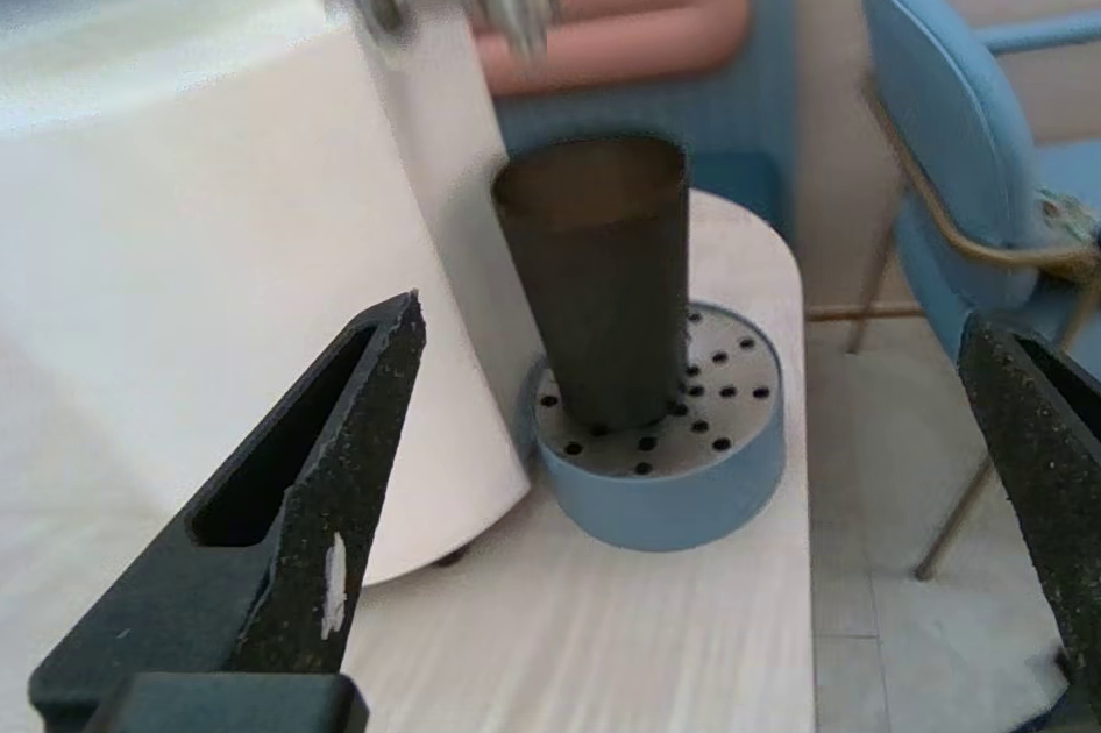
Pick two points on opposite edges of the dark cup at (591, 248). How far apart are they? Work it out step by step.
True size ≈ 13.0 cm
Edges: (591, 139), (591, 427)
Size in the image = 427 - 139 = 288 px
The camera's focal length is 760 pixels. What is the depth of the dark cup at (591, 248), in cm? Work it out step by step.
Distance from the camera = focal length · true size / size in the image = 760 · 13.0 / 288 = 34.3 cm
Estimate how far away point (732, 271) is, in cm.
54.1
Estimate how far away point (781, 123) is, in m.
1.354
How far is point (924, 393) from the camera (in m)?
1.460
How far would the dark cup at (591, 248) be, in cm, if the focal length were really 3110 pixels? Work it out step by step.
Distance from the camera = focal length · true size / size in the image = 3110 · 13.0 / 288 = 140.4 cm
